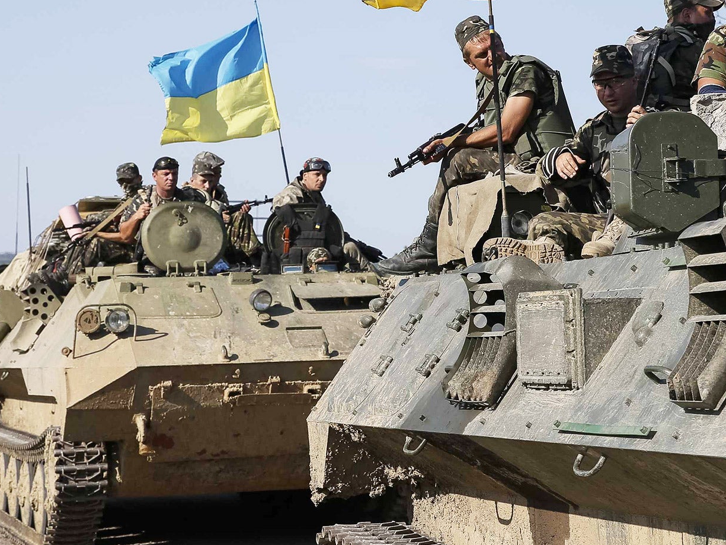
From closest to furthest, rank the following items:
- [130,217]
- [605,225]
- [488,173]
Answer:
[605,225]
[488,173]
[130,217]

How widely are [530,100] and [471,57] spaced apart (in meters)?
0.45

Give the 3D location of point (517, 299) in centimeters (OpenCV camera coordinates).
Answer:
(63, 11, 605)

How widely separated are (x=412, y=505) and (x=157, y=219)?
5.19 meters

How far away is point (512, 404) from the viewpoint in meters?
5.94

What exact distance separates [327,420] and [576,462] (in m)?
2.78

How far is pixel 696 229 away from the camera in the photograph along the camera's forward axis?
4.87 m

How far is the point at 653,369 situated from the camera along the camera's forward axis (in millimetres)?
4977

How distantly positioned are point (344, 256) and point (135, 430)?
3352 mm

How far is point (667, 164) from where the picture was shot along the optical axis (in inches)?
213

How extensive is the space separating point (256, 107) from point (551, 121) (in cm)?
771

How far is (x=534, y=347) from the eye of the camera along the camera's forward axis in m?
5.90

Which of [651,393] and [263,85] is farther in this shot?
[263,85]

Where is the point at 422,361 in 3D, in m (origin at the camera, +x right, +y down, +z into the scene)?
(0.28, 0.42, 7.07)

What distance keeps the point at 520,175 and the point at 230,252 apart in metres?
6.24

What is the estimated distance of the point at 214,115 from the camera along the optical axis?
16155mm

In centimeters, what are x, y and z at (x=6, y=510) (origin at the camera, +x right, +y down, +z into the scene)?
(-313, 209, 1323)

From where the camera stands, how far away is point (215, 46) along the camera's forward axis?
1609 cm

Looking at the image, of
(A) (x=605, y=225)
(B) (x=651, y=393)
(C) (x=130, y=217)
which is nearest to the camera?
(B) (x=651, y=393)

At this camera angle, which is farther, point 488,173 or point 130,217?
point 130,217

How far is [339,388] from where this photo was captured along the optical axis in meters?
8.17

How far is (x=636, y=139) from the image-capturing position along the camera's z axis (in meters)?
5.43

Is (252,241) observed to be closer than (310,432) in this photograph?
No
